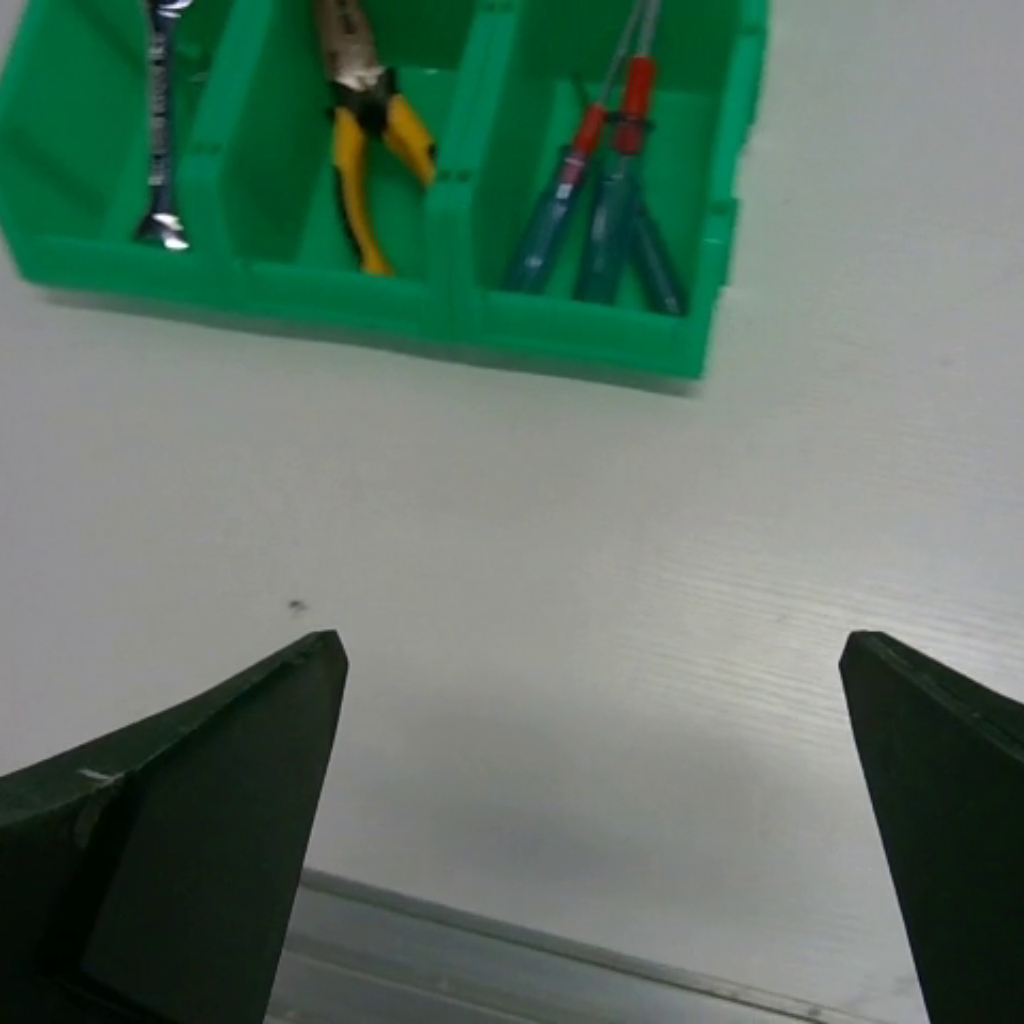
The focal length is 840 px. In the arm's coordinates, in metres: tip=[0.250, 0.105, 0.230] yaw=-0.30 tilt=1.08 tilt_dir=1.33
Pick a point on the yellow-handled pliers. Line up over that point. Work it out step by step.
Yellow-handled pliers: at (370, 105)
Spot straight below the gripper: (657, 693)
Offset right in the picture ≈ -0.128 m
Offset up in the picture ≈ 0.276 m
Picture right, in the arm's axes = (cos(yaw), sin(yaw)) = (cos(-0.30), sin(-0.30)) = (0.955, -0.296)
Picture up, in the arm's axes = (-sin(yaw), cos(yaw)) = (0.296, 0.955)
Move = offset right × picture right + offset up × picture up = -0.128 × (0.955, -0.296) + 0.276 × (0.296, 0.955) = (-0.041, 0.301) m
Target = tip + move = (0.250, 0.105) + (-0.041, 0.301) = (0.209, 0.406) m
Length of the move = √((-0.041)² + 0.301²) = 0.304 m
Lined up already (within 0.02 m)? 0.304 ≥ 0.02, so no
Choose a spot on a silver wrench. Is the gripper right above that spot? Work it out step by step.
Silver wrench: at (161, 225)
Spot straight below the gripper: (657, 693)
Offset right in the picture ≈ -0.256 m
Offset up in the picture ≈ 0.245 m
Picture right, in the arm's axes = (cos(yaw), sin(yaw)) = (cos(-0.30), sin(-0.30)) = (0.955, -0.296)
Picture up, in the arm's axes = (-sin(yaw), cos(yaw)) = (0.296, 0.955)
Move = offset right × picture right + offset up × picture up = -0.256 × (0.955, -0.296) + 0.245 × (0.296, 0.955) = (-0.172, 0.310) m
Target = tip + move = (0.250, 0.105) + (-0.172, 0.310) = (0.078, 0.415) m
Length of the move = √((-0.172)² + 0.310²) = 0.355 m
Lined up (within 0.02 m)? 0.355 ≥ 0.02, so no
